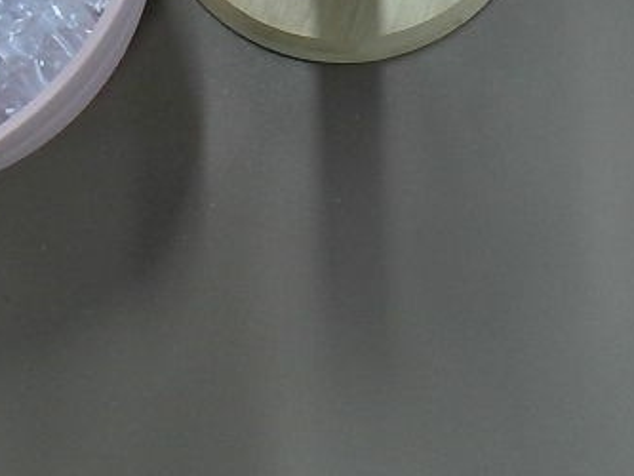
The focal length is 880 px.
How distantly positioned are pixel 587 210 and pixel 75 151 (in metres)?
0.199

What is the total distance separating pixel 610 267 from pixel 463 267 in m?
0.056

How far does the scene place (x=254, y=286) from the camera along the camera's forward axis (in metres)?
0.336

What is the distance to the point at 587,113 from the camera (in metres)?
0.344

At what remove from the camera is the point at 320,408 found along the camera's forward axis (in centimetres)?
33.0

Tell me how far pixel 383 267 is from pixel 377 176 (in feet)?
0.117

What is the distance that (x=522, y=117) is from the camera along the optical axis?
0.344m

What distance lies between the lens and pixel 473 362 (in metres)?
0.331

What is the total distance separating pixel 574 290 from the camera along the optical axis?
33.5 cm

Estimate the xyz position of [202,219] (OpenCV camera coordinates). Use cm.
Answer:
(-4.4, -0.7, 34.0)

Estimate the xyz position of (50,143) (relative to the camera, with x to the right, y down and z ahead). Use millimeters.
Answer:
(-104, -37, 345)

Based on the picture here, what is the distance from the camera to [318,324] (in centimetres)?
33.4

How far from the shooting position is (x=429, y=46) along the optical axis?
0.348 meters

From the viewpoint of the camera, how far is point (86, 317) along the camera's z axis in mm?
335

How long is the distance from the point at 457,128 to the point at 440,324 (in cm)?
7.6

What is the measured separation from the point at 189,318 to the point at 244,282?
0.083ft

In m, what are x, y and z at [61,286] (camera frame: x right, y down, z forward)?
(-0.098, 0.019, 0.337)

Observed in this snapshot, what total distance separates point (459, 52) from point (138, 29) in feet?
0.416
